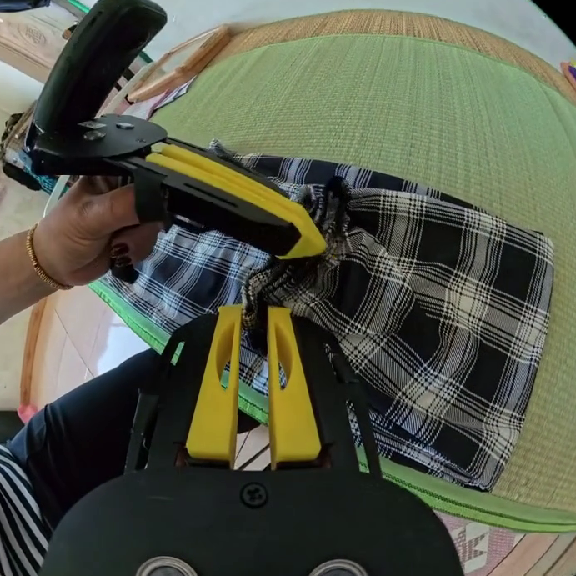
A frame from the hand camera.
depth of the spot at pixel <384, 378>
Report lengths in mm.
151
Tell me the distance from the viewpoint to the spot at pixel <373, 202>. Report lengths in mm.
188
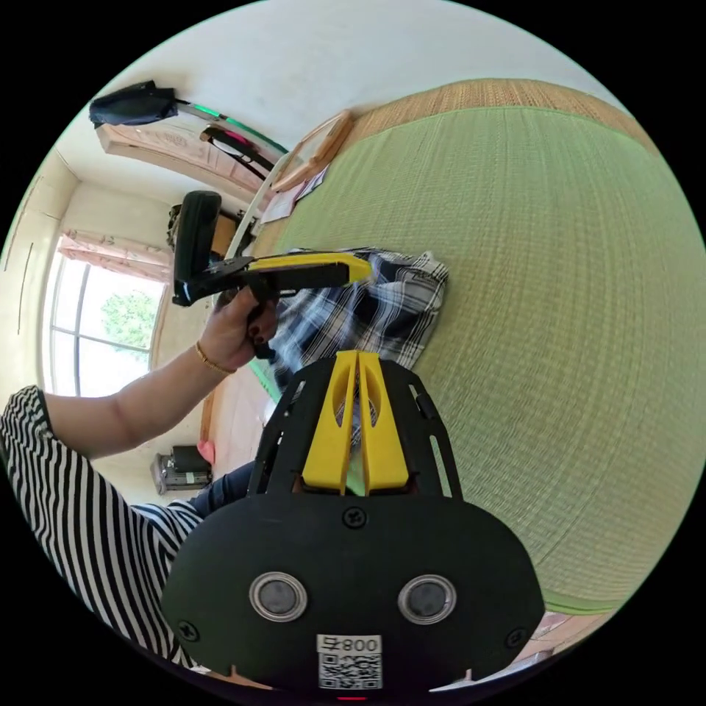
depth of the spot at pixel <230, 426>
Report lengths in mm.
2063
Tell me the distance from the viewpoint to the spot at pixel <316, 373>. Report lengths in mm.
99
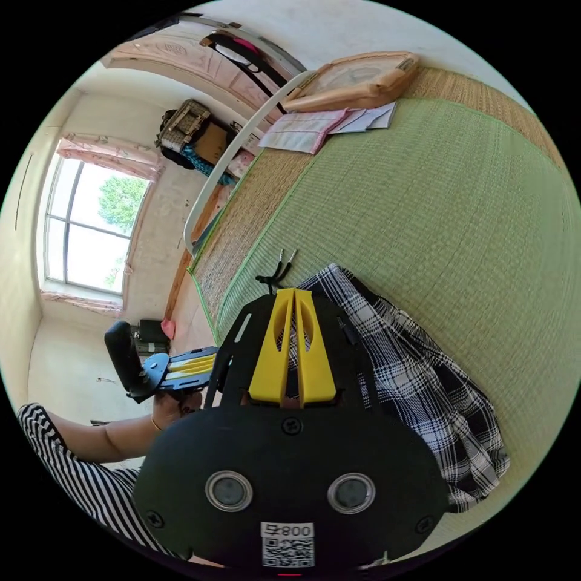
depth of the spot at pixel <328, 167>
Report lengths in mm.
261
Tell me the distance from the viewpoint to the spot at pixel <176, 177>. Report lengths in mm.
1593
